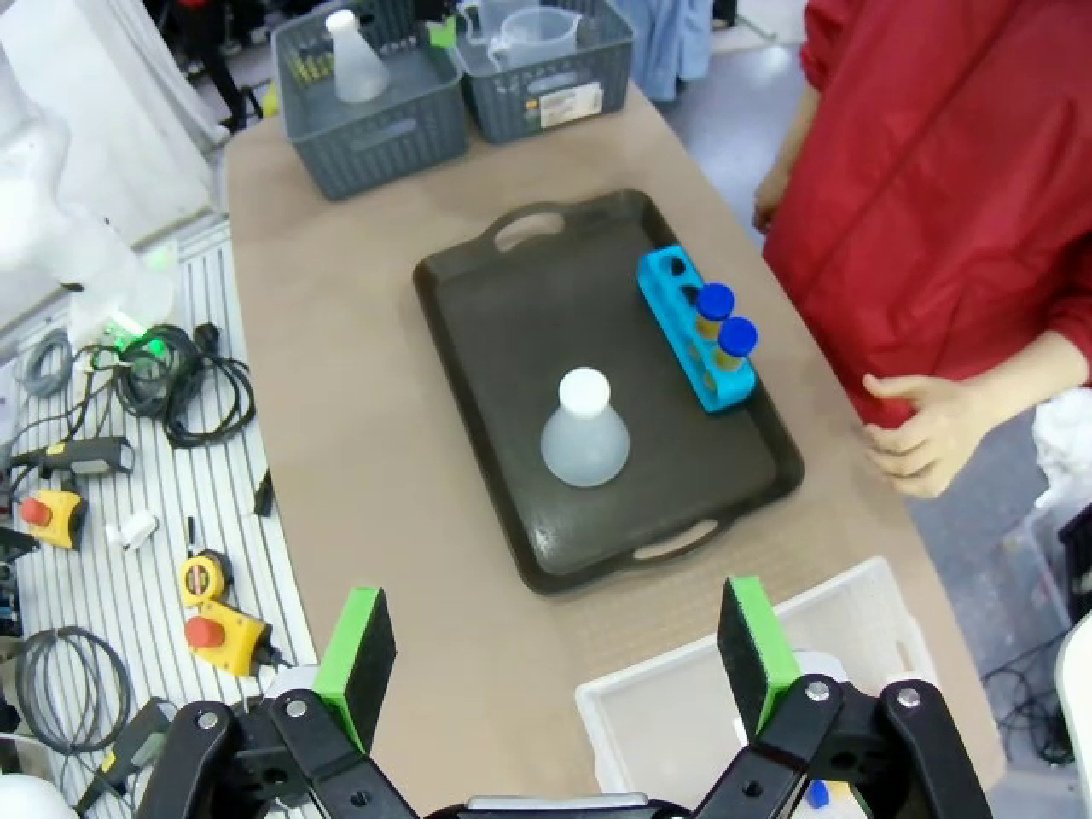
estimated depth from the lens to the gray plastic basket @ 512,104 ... 70.0 cm
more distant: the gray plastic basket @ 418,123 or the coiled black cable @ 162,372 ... the coiled black cable
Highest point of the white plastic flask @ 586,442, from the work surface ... 14.7 cm
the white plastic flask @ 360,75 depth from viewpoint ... 77.1 cm
